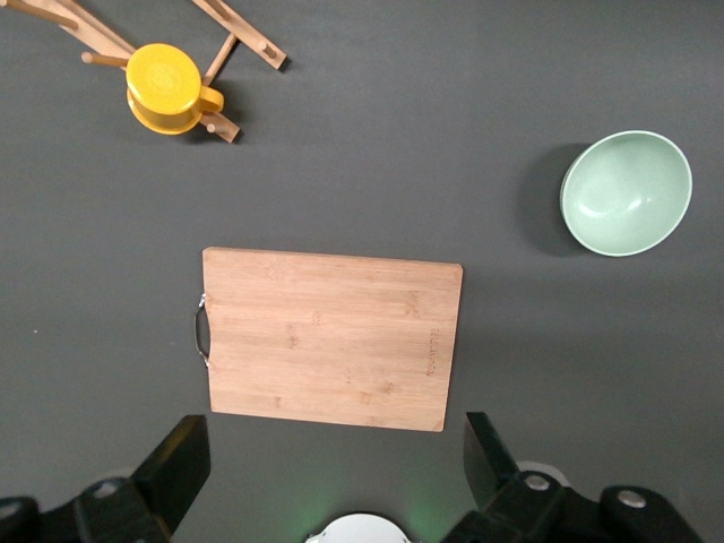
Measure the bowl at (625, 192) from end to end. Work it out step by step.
Physical size ~ 13.1 cm
Endpoints: (600, 141), (653, 246)
Apparent size = sqrt((653 - 600)**2 + (246 - 141)**2) = 118 px
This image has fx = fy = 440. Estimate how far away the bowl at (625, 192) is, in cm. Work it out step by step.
Distance = focal length * physical size / apparent size = 440 * 13.1 / 118 = 48.8 cm
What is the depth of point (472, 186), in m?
0.530
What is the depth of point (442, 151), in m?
0.521
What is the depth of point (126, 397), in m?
0.638
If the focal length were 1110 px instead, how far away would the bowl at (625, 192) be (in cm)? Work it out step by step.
Distance = focal length * physical size / apparent size = 1110 * 13.1 / 118 = 123.2 cm
